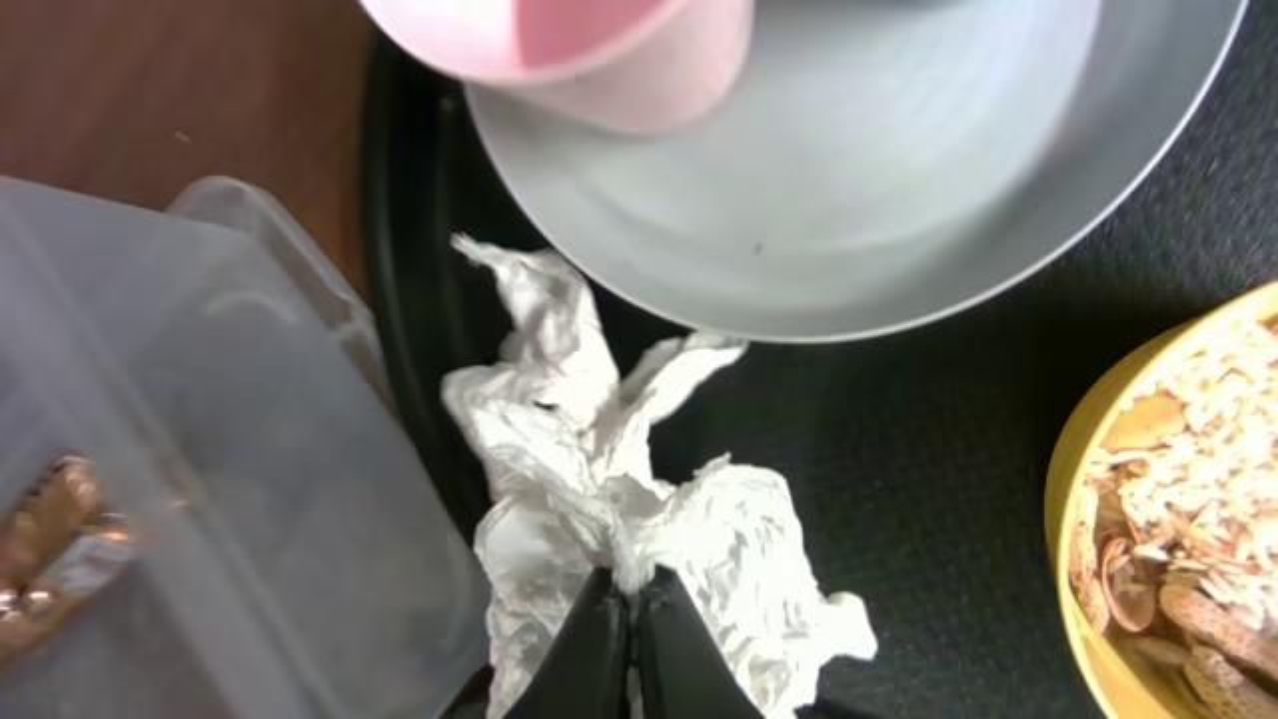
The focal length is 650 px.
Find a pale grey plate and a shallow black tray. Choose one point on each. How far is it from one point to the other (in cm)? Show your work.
Pale grey plate: pixel (929, 138), depth ≈ 17.0 cm
Shallow black tray: pixel (903, 422), depth ≈ 17.9 cm
Offset in the image plane ≈ 7.6 cm
Depth offset = 17.9 - 17.0 = 0.9 cm
Total distance = √(offset in the image plane² + depth offset²) = √(7.6² + 0.9²) = 7.7 cm
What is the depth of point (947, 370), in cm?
17.5
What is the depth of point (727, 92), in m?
0.182
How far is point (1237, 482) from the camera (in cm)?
14.5
